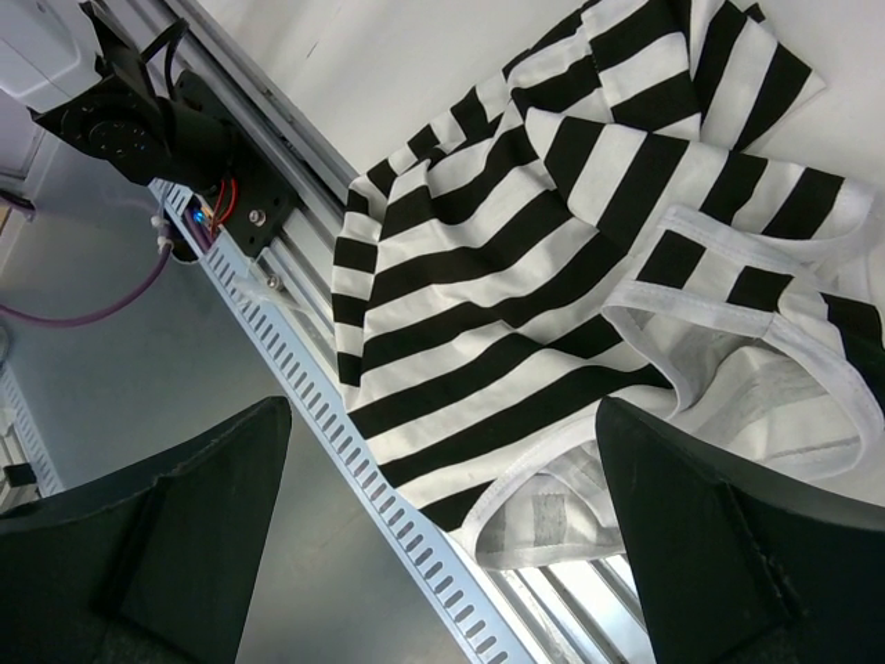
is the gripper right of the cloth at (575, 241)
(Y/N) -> N.
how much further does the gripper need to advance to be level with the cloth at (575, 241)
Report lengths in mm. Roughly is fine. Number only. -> 139
